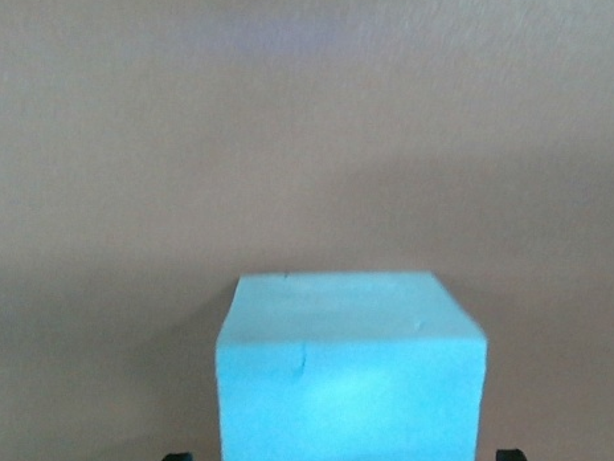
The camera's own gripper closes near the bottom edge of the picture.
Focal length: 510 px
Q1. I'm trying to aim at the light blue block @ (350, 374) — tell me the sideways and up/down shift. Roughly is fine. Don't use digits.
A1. Three millimetres right / forty-two millimetres up.

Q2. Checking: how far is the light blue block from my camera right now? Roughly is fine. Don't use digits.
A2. One hundred seventeen millimetres.

